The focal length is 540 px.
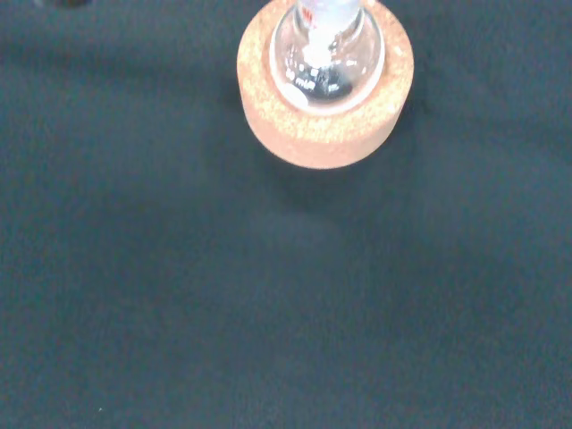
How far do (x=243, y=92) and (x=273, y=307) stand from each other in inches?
3.76

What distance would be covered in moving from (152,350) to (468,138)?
0.574 ft

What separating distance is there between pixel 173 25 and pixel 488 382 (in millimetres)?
225

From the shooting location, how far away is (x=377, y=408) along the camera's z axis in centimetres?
22.9

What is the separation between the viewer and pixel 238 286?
0.798 feet

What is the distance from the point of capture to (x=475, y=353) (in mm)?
235

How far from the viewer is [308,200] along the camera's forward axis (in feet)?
0.83

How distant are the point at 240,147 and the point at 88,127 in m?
0.07

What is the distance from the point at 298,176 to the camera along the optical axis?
0.844ft

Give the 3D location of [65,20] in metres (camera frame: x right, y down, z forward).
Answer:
(-0.113, -0.100, 0.280)

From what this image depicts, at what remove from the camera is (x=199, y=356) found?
9.25 inches

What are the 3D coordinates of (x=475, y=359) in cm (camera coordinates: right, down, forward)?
(8.0, 6.2, 23.5)

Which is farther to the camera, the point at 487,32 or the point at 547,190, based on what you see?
the point at 487,32

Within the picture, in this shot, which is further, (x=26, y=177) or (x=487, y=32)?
(x=487, y=32)

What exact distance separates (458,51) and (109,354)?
21.9 centimetres

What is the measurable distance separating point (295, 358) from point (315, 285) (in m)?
0.03

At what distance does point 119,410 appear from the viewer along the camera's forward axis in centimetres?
22.9

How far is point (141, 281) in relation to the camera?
0.24m

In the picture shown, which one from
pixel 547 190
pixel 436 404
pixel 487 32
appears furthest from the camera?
pixel 487 32

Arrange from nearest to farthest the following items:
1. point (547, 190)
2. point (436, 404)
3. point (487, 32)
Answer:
1. point (436, 404)
2. point (547, 190)
3. point (487, 32)

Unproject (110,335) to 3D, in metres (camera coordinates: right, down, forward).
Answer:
(-0.077, 0.052, 0.238)

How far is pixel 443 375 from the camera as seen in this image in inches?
9.16
